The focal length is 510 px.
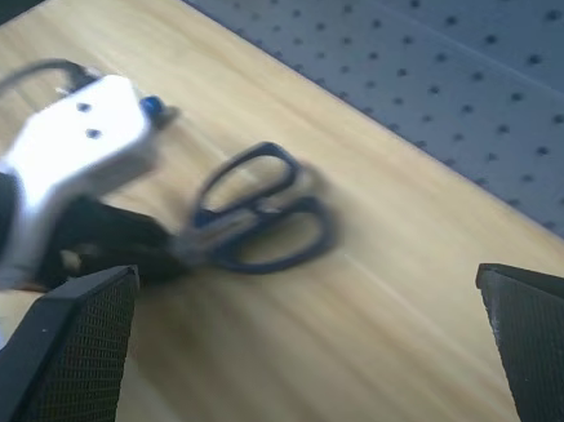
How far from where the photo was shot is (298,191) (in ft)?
1.130

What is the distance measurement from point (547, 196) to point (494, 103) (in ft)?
0.206

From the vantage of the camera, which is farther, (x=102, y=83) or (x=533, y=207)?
(x=533, y=207)

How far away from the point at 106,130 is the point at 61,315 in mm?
158

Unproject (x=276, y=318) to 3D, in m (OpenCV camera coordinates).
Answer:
(-0.003, 0.063, 0.300)

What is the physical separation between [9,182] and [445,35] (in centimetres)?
22.8

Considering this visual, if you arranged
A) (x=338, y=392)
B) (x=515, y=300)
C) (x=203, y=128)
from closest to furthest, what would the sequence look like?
(x=515, y=300) < (x=338, y=392) < (x=203, y=128)

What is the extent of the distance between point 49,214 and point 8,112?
0.834 ft

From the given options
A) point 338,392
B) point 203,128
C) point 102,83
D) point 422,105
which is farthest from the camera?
point 203,128

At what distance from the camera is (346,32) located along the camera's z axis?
1.095ft

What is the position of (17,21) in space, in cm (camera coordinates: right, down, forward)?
(-26.1, -18.7, 49.6)

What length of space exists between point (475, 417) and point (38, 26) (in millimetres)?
490

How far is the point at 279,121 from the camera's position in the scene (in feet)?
1.246

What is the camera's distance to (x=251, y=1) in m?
0.396

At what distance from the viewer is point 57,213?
0.741 ft

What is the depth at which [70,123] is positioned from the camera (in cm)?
22.3

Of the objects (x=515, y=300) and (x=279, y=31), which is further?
(x=279, y=31)

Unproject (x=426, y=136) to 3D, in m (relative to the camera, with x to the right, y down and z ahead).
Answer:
(0.093, -0.048, 0.336)

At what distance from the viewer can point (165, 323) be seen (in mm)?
303

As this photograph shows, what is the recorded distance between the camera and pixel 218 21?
0.452 meters

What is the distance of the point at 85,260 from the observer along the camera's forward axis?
0.260 meters

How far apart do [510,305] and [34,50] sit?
0.485 meters

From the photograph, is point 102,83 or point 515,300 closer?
point 515,300
